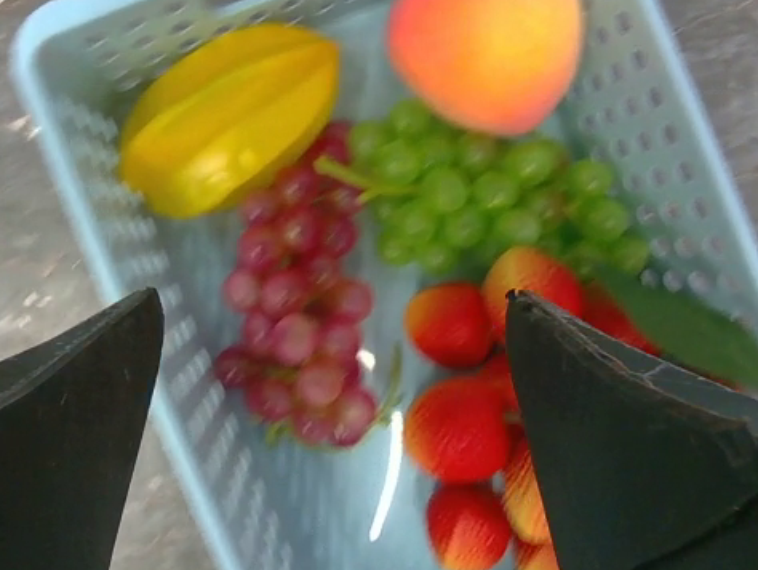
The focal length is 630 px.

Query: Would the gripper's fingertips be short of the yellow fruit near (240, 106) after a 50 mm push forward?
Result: Yes
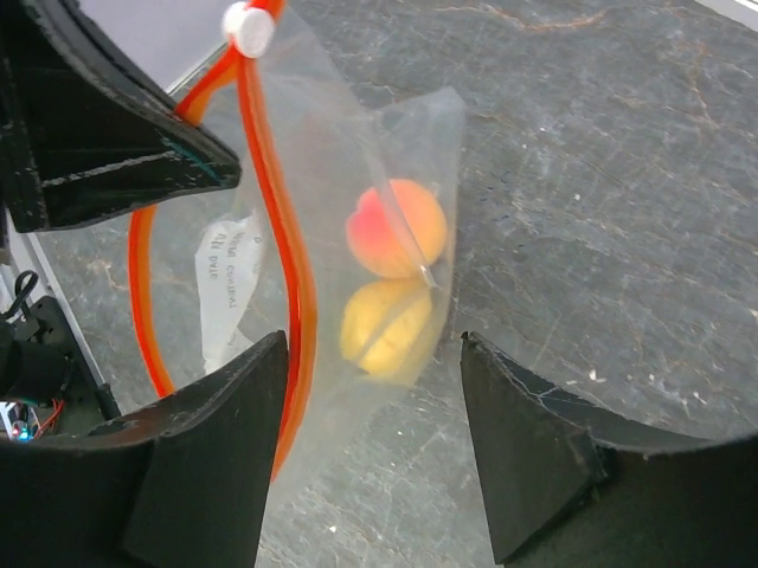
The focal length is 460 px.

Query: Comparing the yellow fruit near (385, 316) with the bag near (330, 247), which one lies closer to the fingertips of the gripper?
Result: The yellow fruit
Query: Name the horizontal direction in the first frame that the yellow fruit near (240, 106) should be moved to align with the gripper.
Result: Right
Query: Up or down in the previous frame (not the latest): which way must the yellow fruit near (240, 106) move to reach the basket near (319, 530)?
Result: Down
